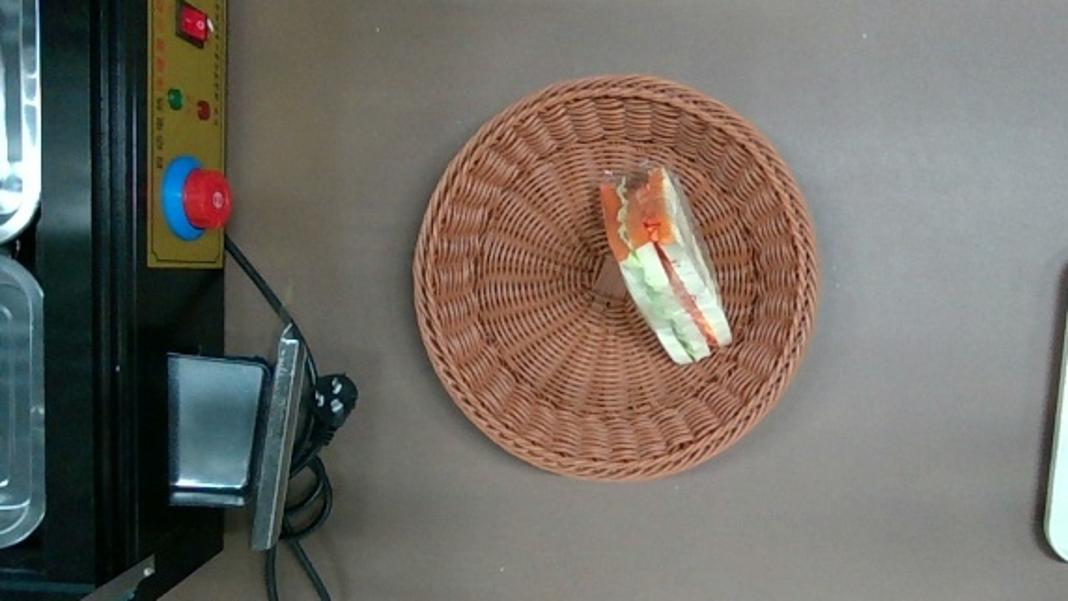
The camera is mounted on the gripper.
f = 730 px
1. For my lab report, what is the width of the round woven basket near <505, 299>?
about 11.5in
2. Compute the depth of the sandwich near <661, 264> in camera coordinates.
about 18.4in
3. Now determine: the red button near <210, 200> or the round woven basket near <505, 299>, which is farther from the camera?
the round woven basket
